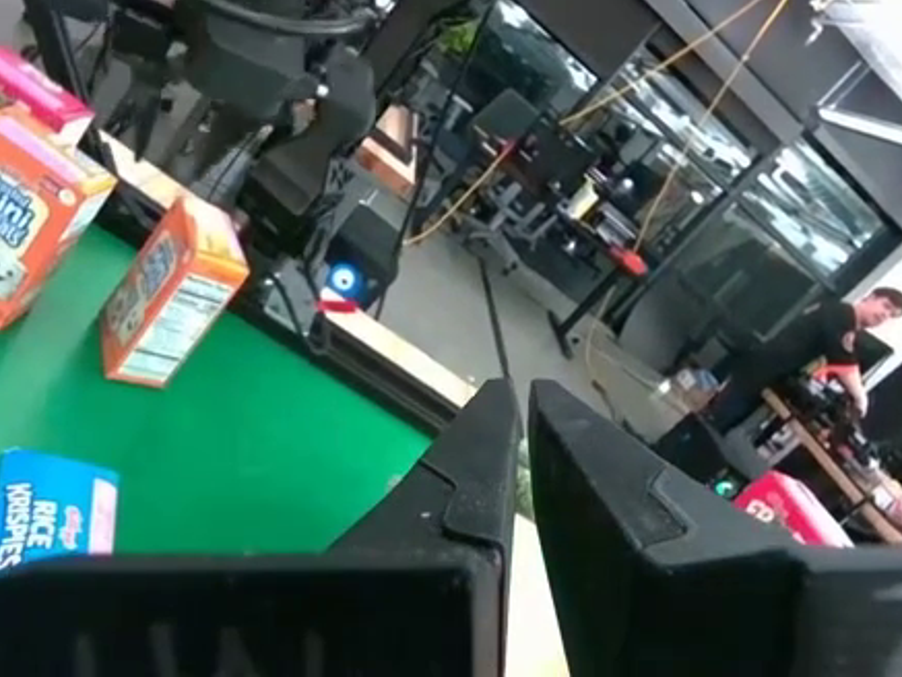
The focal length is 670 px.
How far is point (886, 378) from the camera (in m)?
3.651
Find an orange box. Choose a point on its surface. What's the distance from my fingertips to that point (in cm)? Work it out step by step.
Where the fingertips would meet: pixel (539, 419), depth ≈ 10.9 cm
Orange box: pixel (188, 273), depth ≈ 44.9 cm
Forward = object depth - fingertip depth = 44.9 - 10.9 = 34.0 cm
Right of the fingertips ≈ -20.1 cm
Down from the fingertips ≈ -4.0 cm
Distance = sqrt(forward^2 + right^2 + down^2) = sqrt(34.0^2 + (-20.1)^2 + (-4.0)^2) = 39.7 cm
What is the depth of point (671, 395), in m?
4.621
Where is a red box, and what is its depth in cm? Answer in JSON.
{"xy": [775, 500], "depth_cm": 36.6}
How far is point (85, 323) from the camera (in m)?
0.504
